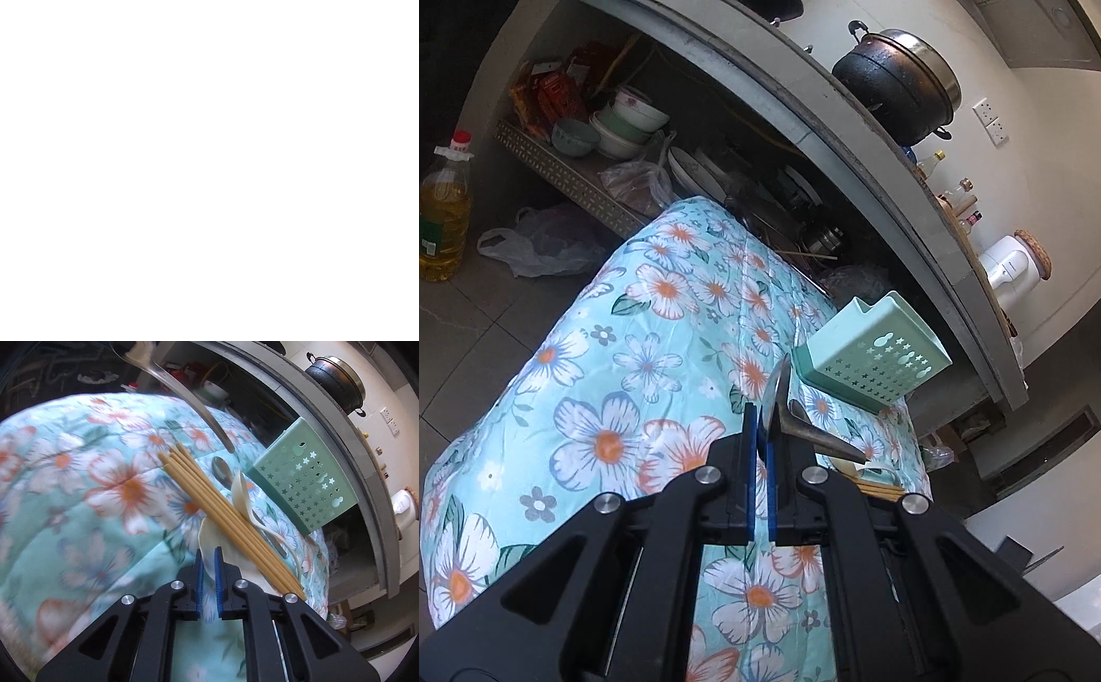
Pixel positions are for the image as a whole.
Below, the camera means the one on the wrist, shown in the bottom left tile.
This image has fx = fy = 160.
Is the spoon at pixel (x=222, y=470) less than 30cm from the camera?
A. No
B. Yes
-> B
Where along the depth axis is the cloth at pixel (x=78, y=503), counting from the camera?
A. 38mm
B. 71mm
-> B
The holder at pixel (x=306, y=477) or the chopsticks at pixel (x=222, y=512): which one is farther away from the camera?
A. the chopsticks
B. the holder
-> B
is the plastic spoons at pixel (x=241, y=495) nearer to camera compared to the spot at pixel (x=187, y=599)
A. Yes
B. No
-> B
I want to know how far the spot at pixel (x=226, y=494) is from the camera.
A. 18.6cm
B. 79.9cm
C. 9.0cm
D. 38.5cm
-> A
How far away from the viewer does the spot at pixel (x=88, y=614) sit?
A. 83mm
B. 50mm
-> B
